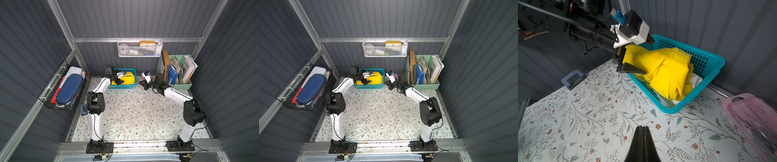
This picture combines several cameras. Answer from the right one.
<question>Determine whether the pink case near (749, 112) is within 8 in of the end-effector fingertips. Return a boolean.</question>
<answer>False</answer>
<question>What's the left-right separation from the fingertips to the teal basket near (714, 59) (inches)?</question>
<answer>Right by 8.9 in</answer>
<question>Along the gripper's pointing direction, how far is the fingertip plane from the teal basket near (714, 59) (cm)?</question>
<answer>22.7 cm</answer>
